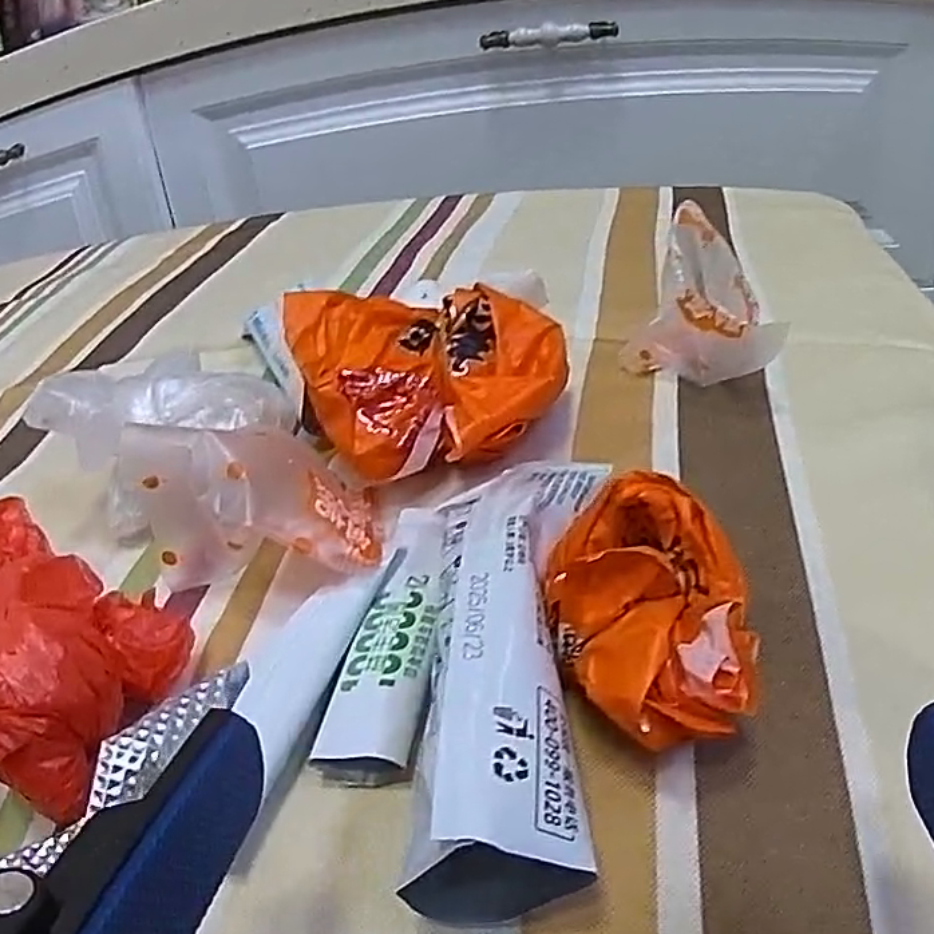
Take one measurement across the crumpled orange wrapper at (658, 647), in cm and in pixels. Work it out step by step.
Physical span ≈ 5.6 cm
Edges: (619, 472), (680, 745)
Span in the image = √((680 − 619)² + (745 − 472)²) = 280 px
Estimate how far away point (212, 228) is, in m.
0.501
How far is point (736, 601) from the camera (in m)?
0.150
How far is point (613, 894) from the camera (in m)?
0.133
